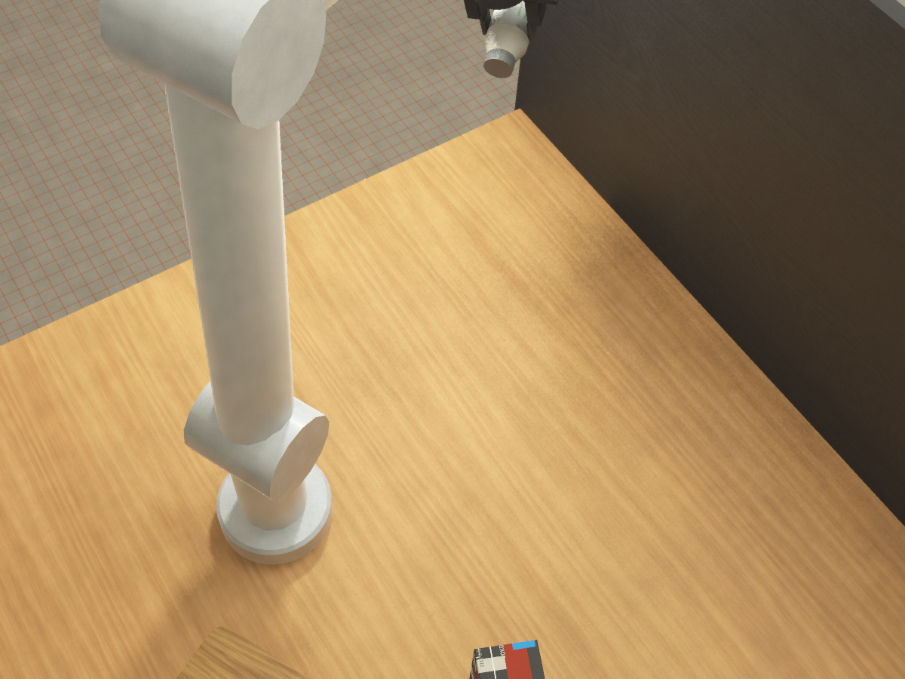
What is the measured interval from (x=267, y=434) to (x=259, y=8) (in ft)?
1.512

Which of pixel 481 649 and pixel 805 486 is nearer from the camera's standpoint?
pixel 481 649

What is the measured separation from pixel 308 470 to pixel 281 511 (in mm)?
81

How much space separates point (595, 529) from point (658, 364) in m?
0.233

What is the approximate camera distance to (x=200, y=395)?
39.95 inches

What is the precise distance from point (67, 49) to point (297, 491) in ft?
6.770

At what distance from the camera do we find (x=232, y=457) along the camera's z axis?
39.61 inches

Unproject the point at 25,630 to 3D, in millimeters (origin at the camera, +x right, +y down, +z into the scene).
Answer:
(-436, 297, 1122)

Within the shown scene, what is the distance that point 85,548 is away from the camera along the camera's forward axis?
117.2 cm

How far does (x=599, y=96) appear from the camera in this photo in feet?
4.450

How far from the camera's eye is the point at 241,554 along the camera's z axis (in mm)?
1164

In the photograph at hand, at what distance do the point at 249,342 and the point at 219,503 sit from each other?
1.146 ft

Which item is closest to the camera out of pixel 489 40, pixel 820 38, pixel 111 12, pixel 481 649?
pixel 111 12

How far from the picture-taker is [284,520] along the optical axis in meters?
1.142

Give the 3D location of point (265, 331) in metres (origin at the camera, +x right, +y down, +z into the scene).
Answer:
(-0.149, -0.006, 0.875)

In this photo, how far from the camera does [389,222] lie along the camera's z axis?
1428 millimetres

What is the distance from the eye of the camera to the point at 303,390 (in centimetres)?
128.7

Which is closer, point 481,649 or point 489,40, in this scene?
point 481,649

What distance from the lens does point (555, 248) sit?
141.4 cm

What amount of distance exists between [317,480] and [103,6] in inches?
25.26

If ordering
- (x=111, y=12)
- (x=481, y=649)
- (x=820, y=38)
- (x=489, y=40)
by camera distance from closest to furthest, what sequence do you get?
(x=111, y=12), (x=481, y=649), (x=820, y=38), (x=489, y=40)

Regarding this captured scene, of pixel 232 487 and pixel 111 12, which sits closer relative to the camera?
pixel 111 12

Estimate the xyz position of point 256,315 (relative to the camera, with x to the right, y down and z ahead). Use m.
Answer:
(-0.152, -0.018, 0.853)
